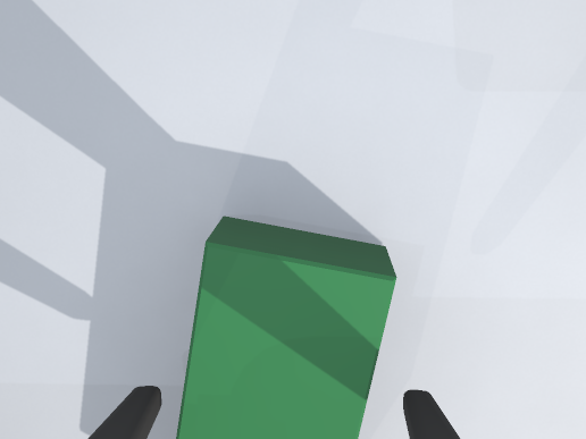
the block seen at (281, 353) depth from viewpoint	13.3 cm
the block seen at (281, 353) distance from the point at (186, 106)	6.7 cm
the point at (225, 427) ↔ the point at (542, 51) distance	12.2 cm
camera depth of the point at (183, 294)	15.8 cm
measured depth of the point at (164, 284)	15.7 cm
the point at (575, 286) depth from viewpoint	15.1 cm
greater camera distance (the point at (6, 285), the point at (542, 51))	the point at (6, 285)
